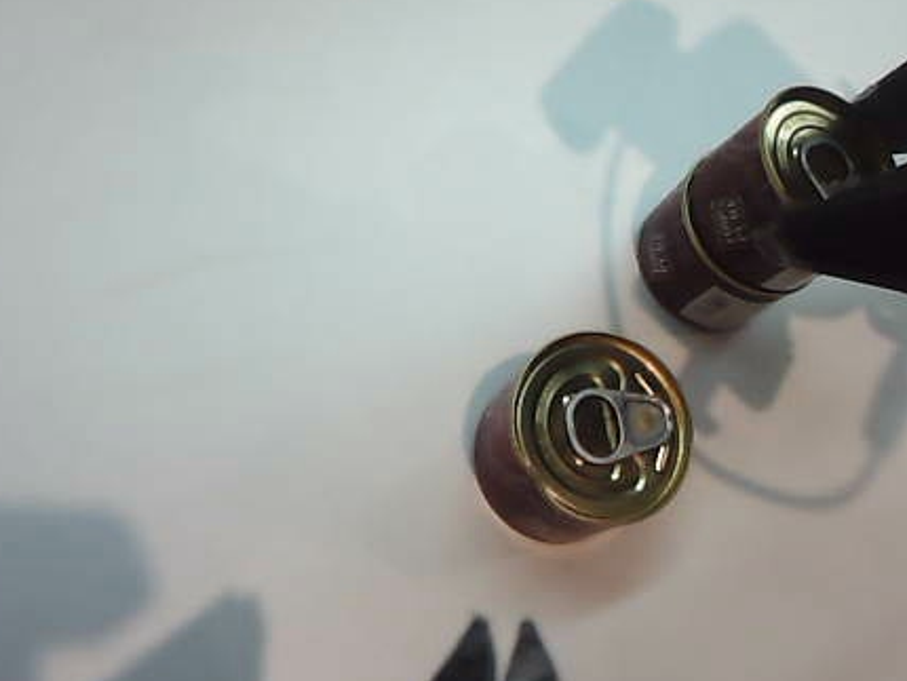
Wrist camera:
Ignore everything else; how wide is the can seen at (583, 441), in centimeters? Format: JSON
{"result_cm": 6.2}

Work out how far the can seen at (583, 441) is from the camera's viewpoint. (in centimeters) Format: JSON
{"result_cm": 25.5}

